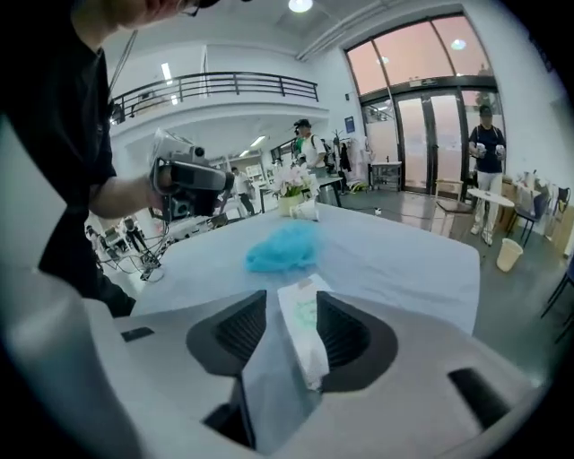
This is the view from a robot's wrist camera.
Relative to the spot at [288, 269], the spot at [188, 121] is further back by 1.691 metres.
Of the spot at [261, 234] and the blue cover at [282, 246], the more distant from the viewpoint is the spot at [261, 234].
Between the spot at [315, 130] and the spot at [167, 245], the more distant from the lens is the spot at [315, 130].
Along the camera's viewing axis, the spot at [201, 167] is 0.157 metres out.
